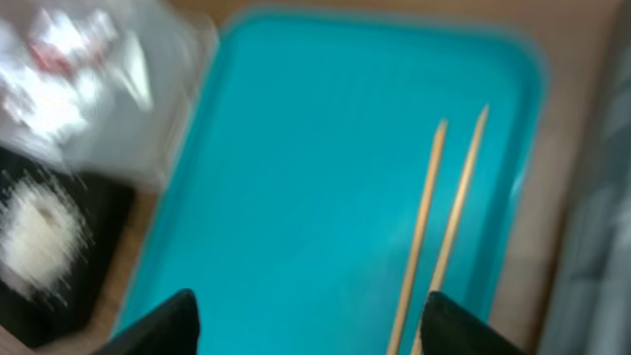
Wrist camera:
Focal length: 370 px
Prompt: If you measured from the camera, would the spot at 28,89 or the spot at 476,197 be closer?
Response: spot at 476,197

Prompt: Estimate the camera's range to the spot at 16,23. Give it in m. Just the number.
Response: 0.489

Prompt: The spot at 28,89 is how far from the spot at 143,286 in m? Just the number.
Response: 0.312

